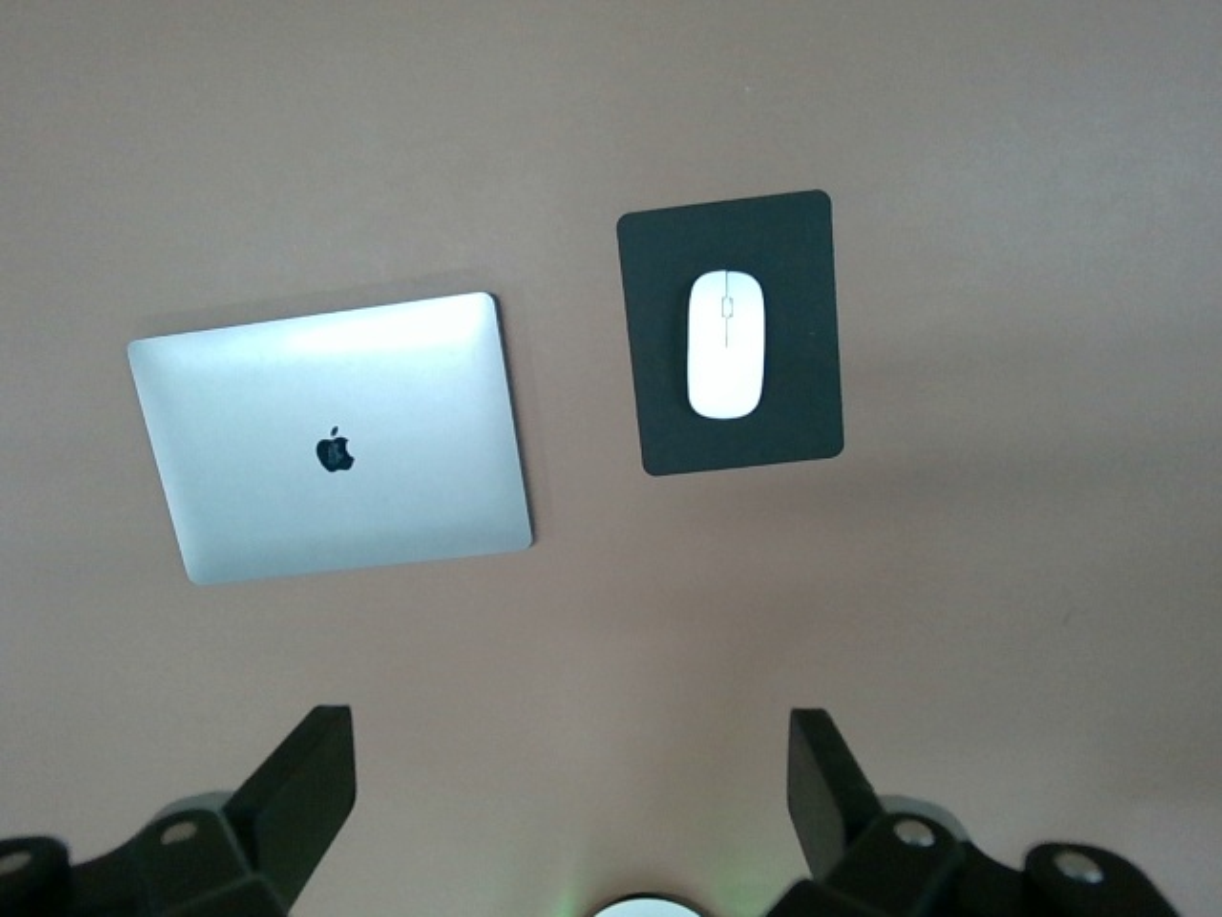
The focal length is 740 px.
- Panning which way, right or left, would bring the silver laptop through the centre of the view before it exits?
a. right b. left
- b
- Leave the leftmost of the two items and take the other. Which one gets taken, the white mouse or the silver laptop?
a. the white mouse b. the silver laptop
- a
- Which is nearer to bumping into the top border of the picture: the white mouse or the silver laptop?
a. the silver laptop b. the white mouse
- b
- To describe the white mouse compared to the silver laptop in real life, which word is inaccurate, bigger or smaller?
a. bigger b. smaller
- a
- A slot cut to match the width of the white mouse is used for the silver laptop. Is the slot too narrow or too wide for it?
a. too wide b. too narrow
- b
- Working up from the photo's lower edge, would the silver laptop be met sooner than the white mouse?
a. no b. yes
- b
